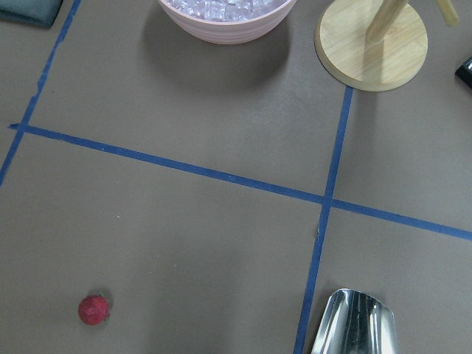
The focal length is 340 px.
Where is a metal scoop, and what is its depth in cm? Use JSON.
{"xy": [358, 324], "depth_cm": 37.1}
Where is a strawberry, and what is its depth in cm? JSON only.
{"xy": [94, 313], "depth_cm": 36.5}
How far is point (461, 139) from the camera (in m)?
0.435
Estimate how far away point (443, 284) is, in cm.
39.4
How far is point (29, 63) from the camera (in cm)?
46.3
